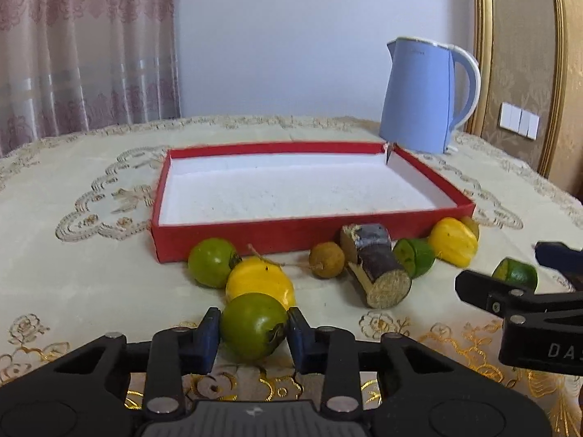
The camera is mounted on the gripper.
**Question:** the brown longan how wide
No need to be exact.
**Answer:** 3 cm.

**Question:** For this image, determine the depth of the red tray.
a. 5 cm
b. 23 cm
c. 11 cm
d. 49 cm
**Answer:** b

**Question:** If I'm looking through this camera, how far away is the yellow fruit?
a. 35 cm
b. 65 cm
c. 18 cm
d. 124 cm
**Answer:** c

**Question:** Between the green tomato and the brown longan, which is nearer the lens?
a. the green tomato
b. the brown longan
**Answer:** a

